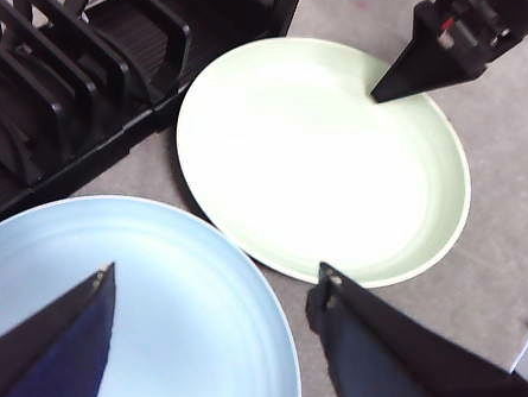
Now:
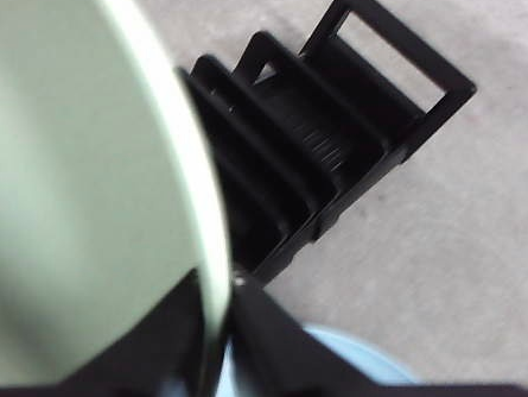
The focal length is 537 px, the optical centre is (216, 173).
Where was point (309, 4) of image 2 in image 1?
out of view
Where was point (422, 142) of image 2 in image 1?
[282, 31]
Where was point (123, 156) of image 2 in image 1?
out of view
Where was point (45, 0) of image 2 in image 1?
out of view
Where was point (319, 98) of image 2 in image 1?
out of view
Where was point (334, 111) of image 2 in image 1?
[146, 6]
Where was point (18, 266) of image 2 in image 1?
out of view
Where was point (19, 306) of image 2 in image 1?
out of view
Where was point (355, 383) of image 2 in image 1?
on the gripper
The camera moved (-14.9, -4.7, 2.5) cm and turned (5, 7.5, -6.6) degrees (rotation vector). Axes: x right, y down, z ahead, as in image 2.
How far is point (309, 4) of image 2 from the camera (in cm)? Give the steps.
In image 1: out of view, so can't triangulate
Estimated depth ≈ 50.9 cm
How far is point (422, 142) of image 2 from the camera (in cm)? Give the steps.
In image 1: (282, 31)
Lens distortion: small
Corrected for the turn = (282, 31) rotated by (-5, -7.5, 6.6) degrees = (224, 85)
Disparity in x = 224 − 422 = -198 px
Pixels from centre = 224 − 216 = 8 px
Depth = (focal length × move right − pixels from centre × move ahead) ÷ disparity = (537 × (-14.9) − 8 × 2.5) ÷ (-198) = (-8001.3 − 20) ÷ (-198) = -8021.3 ÷ (-198) = 40.5 cm
